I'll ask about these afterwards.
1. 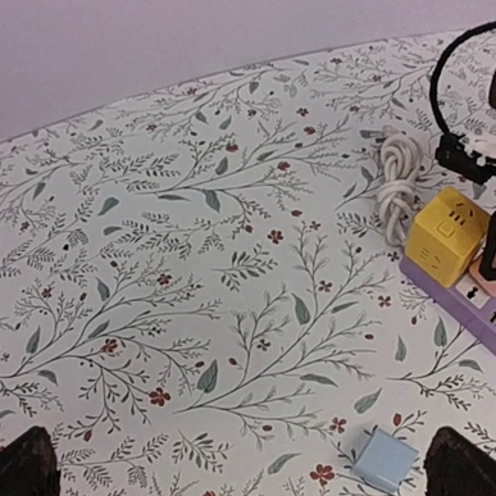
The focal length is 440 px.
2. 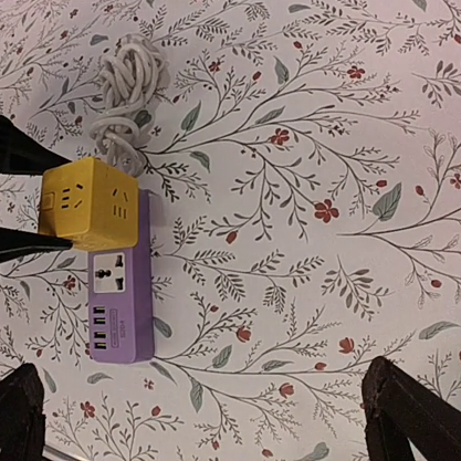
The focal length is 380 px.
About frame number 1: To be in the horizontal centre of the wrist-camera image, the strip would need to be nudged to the left.
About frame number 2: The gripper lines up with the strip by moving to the left.
